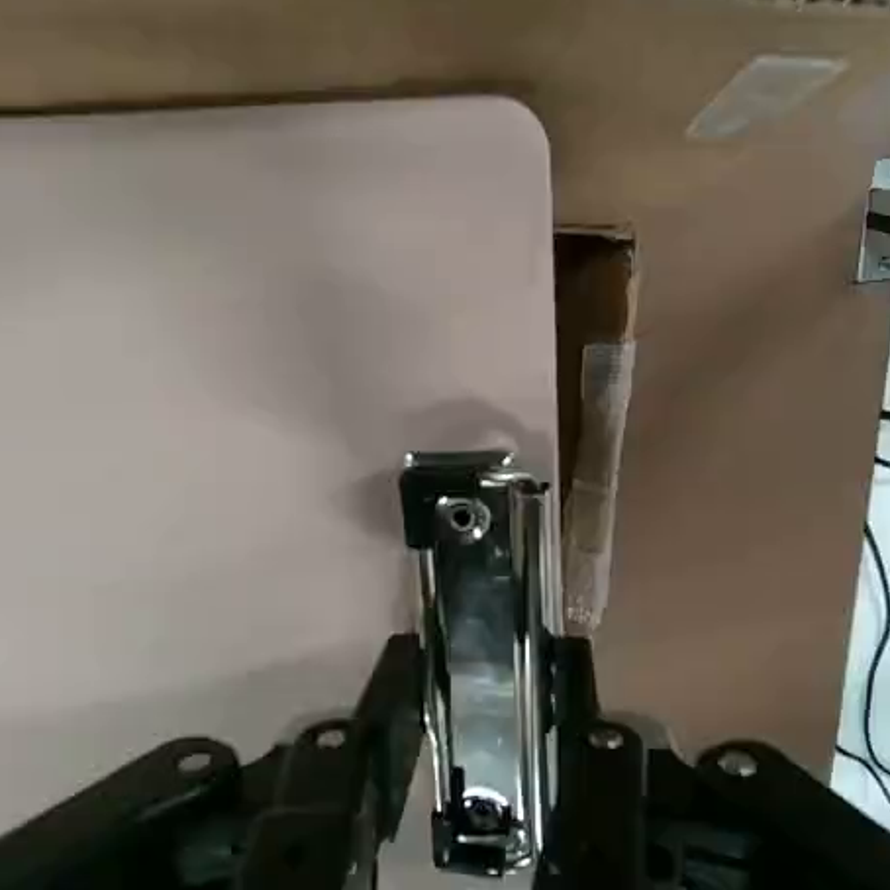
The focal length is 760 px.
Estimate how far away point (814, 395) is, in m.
0.52
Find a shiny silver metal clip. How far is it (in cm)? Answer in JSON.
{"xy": [475, 512], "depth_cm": 13.5}
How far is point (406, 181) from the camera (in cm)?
13.1
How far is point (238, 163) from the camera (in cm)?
12.9
